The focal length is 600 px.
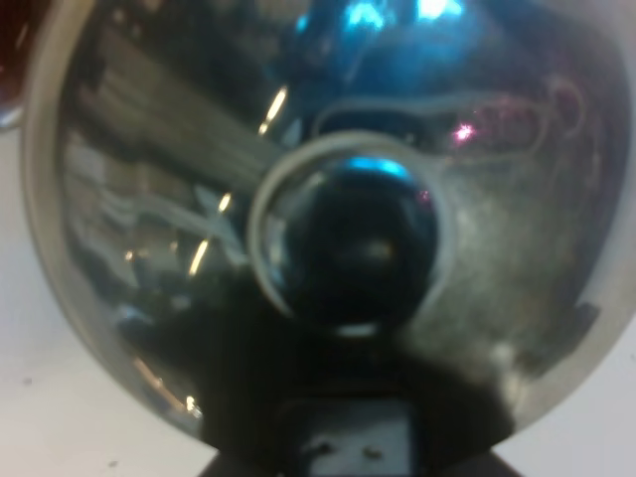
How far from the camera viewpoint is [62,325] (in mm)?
253

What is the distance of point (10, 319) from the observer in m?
0.236

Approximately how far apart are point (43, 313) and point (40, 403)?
5.6cm

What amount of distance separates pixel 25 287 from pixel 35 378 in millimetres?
53

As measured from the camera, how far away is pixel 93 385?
0.287 metres

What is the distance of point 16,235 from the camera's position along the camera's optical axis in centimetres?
21.4

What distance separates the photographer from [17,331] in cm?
24.2

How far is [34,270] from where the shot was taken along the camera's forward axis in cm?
22.8

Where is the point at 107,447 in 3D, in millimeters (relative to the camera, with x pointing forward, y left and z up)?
(326, 113, -111)

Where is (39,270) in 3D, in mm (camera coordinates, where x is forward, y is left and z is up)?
(229, 105, -12)

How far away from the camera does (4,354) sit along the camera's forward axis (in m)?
0.245

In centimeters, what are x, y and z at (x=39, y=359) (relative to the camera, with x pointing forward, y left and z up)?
(25.7, 11.8, -5.0)

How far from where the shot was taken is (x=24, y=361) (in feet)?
0.831

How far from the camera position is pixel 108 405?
304 mm
